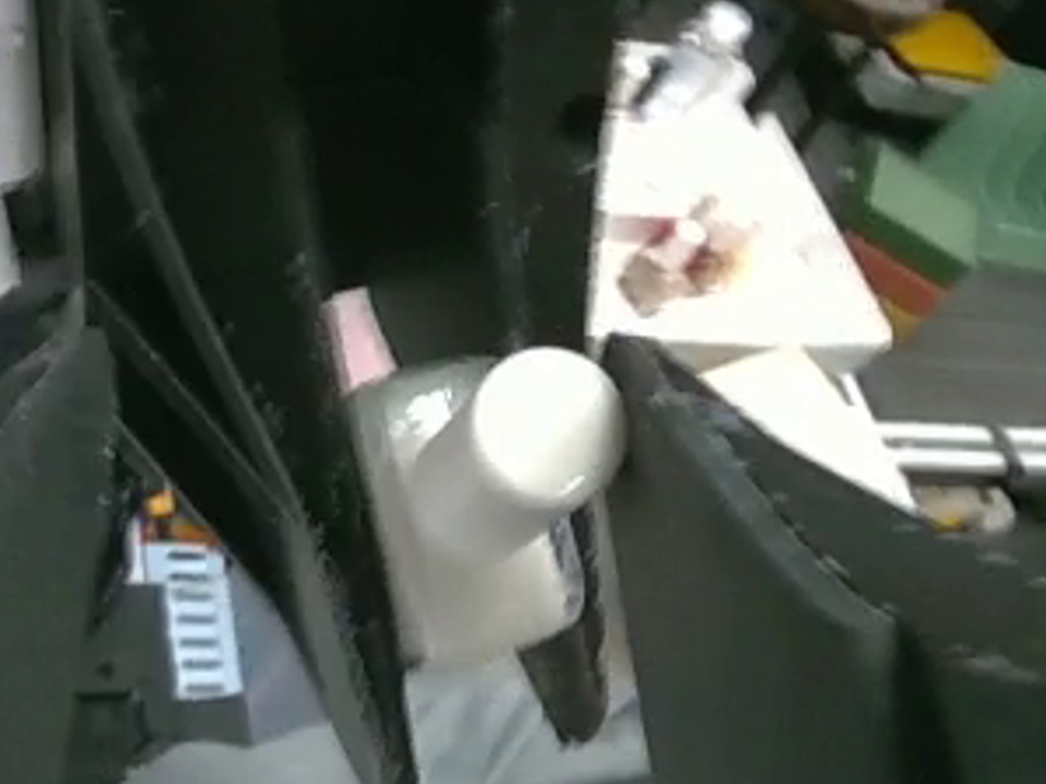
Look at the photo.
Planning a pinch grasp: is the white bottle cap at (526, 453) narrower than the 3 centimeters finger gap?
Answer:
Yep.
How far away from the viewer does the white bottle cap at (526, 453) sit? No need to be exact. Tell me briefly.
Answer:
The white bottle cap at (526, 453) lies at roughly 14 centimeters from the camera.
